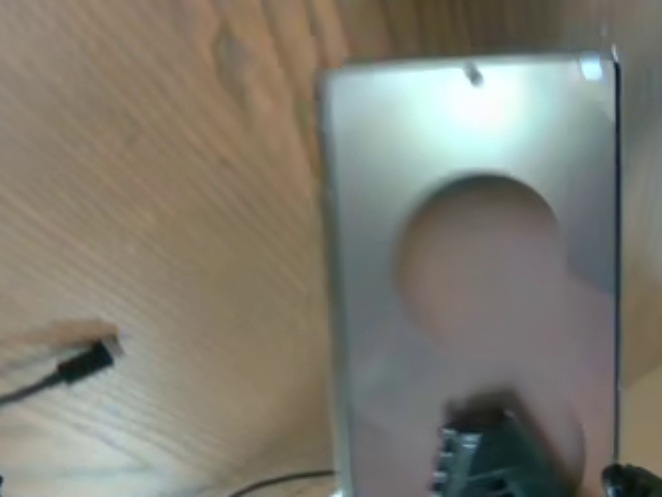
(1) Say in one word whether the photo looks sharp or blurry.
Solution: Blurry
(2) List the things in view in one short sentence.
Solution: A shiny grey rectangular panel with a round recess, black cabling with a plug, and a dark gripper part are seen over a wooden surface.
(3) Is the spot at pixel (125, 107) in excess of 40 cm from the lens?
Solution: no
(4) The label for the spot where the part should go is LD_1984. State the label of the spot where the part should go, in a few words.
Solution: LD_1984
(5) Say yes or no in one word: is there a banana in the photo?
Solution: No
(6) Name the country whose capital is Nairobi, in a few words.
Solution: Kenya
